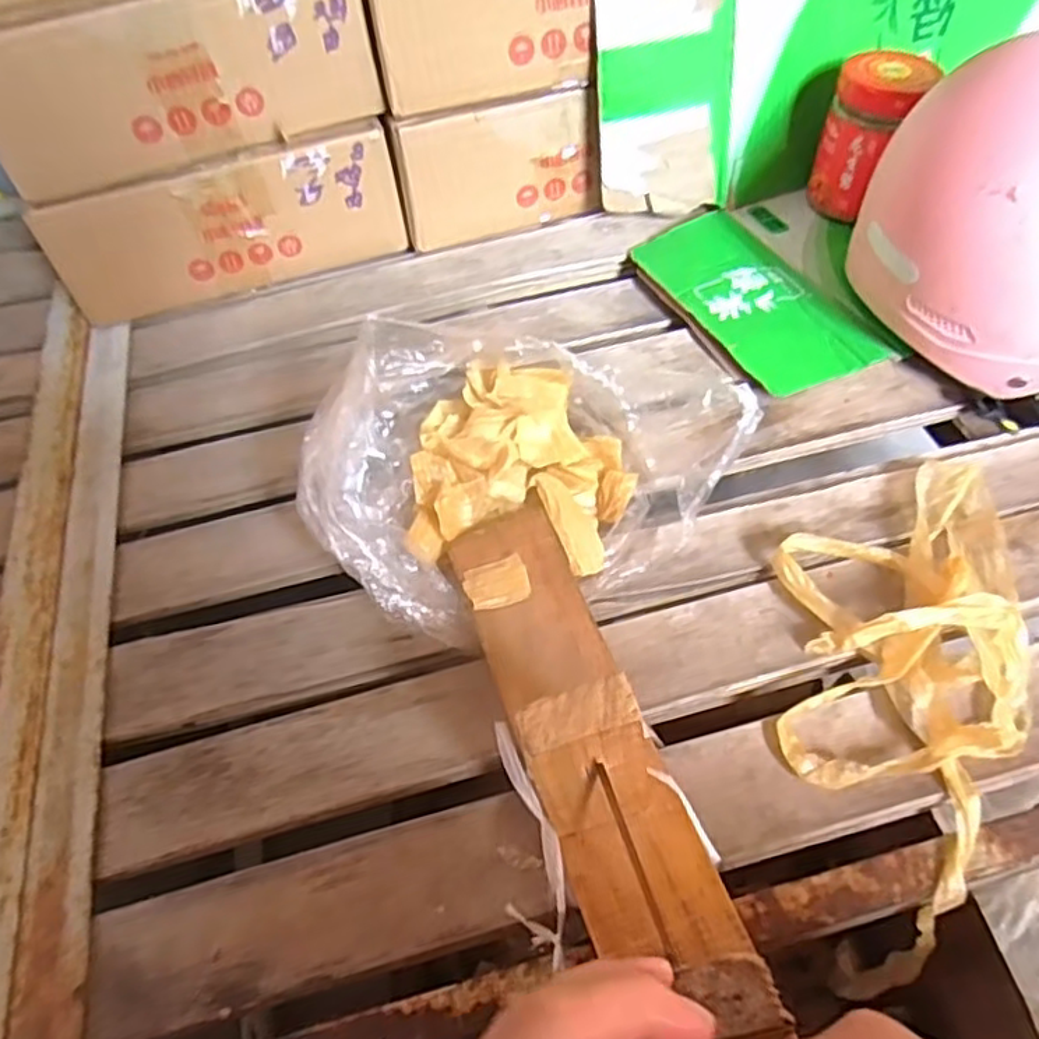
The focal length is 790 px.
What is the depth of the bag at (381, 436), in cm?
46.1
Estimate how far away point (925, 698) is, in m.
0.378
